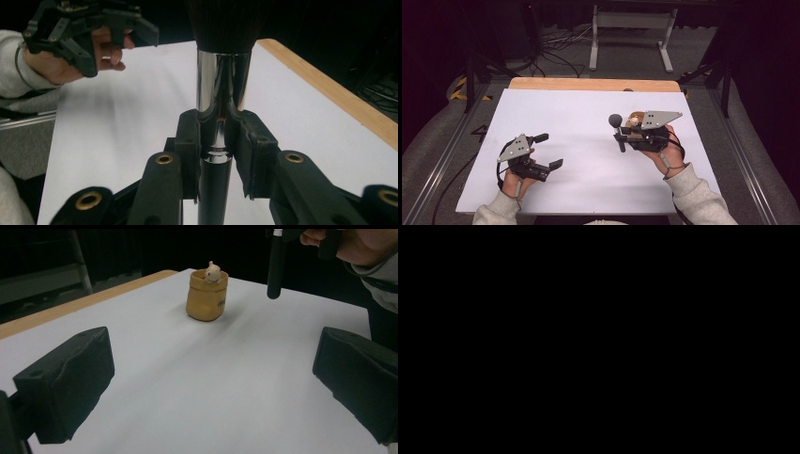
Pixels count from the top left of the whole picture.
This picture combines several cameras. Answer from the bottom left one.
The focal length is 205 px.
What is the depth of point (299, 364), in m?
0.298
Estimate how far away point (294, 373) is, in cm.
28.2
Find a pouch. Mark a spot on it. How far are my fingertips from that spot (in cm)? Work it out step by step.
Where the fingertips would meet: pixel (217, 345), depth ≈ 11.2 cm
Pouch: pixel (206, 295), depth ≈ 36.1 cm
Forward = object depth - fingertip depth = 36.1 - 11.2 = 24.9 cm
Right of the fingertips ≈ 0.4 cm
Down from the fingertips ≈ -8.5 cm
Straight-line distance = √(forward² + right² + down²) = √(24.9² + 0.4² + (-8.5)²) = 26.3 cm
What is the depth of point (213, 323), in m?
0.388
